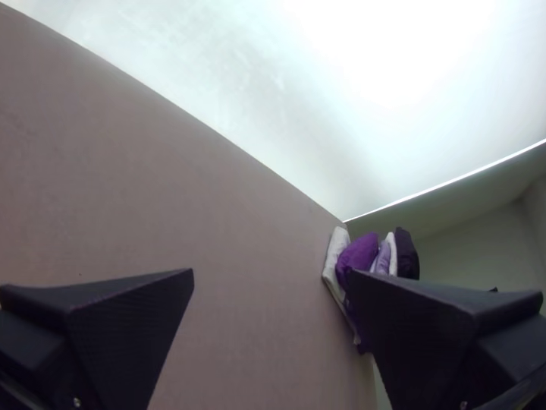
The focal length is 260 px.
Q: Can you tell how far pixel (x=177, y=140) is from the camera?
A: 324 mm
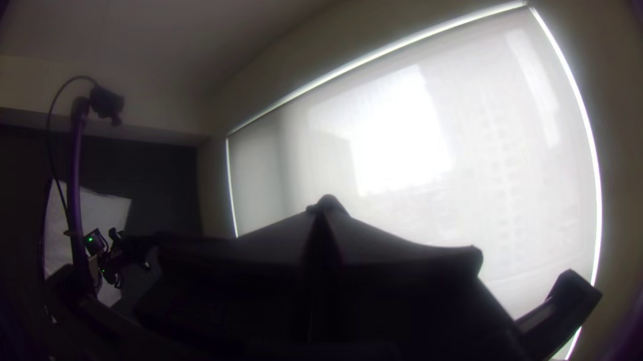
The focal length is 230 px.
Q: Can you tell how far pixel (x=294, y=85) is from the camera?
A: 1110 mm
